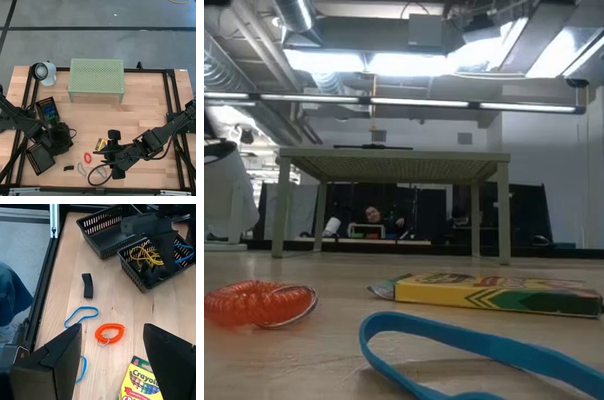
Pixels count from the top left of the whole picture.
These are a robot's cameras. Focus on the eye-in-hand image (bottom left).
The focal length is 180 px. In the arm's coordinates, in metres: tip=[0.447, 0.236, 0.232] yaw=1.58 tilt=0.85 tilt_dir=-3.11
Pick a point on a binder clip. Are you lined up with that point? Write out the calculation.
Binder clip: pixel (87, 284)
Where the gripper would land if lowered straight down: (106, 373)
Error right in the picture ≈ -0.040 m
Error up in the picture ≈ 0.180 m
Picture right, in the arm's axes = (cos(yaw), sin(yaw)) = (cos(1.58), sin(1.58)) = (-0.009, 1.000)
Picture up, in the arm's axes = (-sin(yaw), cos(yaw)) = (-1.000, -0.009)
Move = error right × picture right + error up × picture up = -0.040 × (-0.009, 1.000) + 0.180 × (-1.000, -0.009) = (-0.180, -0.042) m
Target = tip + move = (0.447, 0.236) + (-0.180, -0.042) = (0.267, 0.194) m
Distance to move = √((-0.180)² + (-0.042)²) = 0.185 m
Lined up (within 0.02 m)? 0.185 ≥ 0.02, so no
